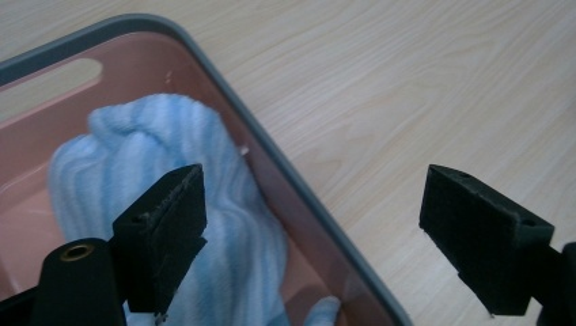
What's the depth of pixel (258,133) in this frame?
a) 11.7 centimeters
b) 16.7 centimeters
b)
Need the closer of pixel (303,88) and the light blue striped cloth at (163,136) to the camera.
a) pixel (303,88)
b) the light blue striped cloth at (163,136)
b)
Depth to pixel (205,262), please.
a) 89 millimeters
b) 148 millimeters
b)
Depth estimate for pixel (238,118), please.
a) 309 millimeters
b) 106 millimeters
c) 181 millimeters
c)
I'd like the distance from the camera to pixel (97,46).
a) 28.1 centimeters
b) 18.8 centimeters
b)
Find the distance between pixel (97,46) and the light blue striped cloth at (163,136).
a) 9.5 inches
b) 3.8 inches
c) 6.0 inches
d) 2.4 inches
b)
